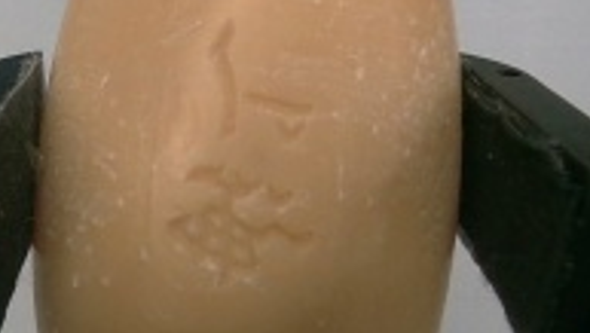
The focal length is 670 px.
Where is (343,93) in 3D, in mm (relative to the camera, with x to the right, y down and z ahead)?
(6, -9, 85)

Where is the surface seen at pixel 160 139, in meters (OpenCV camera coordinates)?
(-0.017, -0.003, 0.080)

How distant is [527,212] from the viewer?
88 mm

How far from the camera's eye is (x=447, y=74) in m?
0.094

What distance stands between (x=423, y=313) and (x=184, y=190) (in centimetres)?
3.6

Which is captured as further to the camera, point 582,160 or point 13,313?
point 13,313

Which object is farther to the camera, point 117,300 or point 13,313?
point 13,313

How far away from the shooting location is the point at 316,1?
3.38 inches

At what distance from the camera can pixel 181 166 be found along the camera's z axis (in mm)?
79

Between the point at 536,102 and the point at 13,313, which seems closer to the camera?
the point at 536,102

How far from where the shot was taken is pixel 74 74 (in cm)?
8.6

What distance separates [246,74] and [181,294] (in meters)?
0.028

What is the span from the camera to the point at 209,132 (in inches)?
3.15

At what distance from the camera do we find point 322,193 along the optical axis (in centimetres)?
8.2

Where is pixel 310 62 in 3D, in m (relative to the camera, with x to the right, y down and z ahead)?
(0.002, -0.013, 0.084)

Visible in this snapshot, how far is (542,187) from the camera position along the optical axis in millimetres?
85

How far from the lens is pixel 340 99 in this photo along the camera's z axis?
3.33 inches

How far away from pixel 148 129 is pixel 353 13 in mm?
31

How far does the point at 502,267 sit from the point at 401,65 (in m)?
0.030
